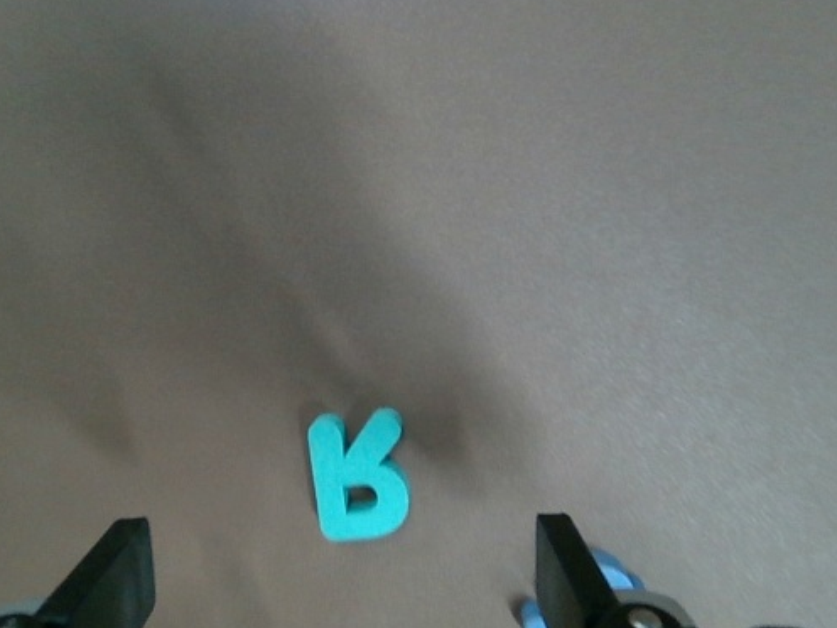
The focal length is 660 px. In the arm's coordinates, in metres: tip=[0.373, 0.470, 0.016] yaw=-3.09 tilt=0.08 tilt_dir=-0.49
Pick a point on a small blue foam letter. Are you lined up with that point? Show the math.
Small blue foam letter: at (341, 470)
Spot straight below the gripper: (351, 503)
Offset right in the picture ≈ -0.003 m
Offset up in the picture ≈ 0.009 m
Picture right, in the arm's axes = (cos(yaw), sin(yaw)) = (cos(-3.09), sin(-3.09)) = (-0.999, -0.052)
Picture up, in the arm's axes = (-sin(yaw), cos(yaw)) = (0.052, -0.999)
Move = offset right · picture right + offset up · picture up = -0.003 · (-0.999, -0.052) + 0.009 · (0.052, -0.999) = (0.003, -0.009) m
New position = tip + move = (0.373, 0.470) + (0.003, -0.009) = (0.376, 0.461) m
Length of the move = √(0.003² + (-0.009)²) = 0.009 m
Lined up (within 0.02 m)? 0.009 < 0.02, so yes
